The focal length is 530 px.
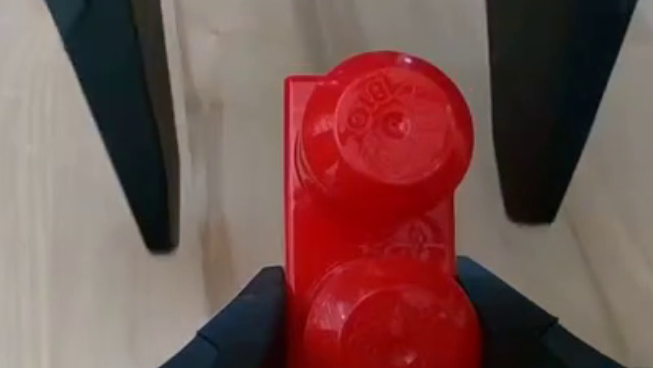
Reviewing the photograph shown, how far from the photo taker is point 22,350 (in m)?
0.141

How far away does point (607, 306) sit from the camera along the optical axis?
0.159 metres

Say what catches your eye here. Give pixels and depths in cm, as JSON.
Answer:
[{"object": "red two-stud block", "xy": [382, 262], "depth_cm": 7.1}]

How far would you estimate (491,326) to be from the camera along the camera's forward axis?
0.255 feet

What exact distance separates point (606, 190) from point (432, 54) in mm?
77

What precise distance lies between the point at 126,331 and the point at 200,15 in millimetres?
125

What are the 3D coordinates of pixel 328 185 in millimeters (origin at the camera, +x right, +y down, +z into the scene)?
(0, 0, 73)

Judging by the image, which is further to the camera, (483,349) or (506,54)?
(506,54)

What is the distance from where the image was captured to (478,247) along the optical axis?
16.5 cm

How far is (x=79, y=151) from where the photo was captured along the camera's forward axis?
0.573 ft

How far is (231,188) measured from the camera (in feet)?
0.560

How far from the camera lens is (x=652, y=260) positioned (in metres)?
0.167

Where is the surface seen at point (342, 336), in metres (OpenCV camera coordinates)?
(0.002, 0.019, 0.066)

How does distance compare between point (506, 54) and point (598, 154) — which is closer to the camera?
point (506, 54)

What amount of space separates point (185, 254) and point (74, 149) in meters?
0.056

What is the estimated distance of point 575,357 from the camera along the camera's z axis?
0.068m

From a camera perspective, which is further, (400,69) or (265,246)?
(265,246)

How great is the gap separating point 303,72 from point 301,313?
0.132m
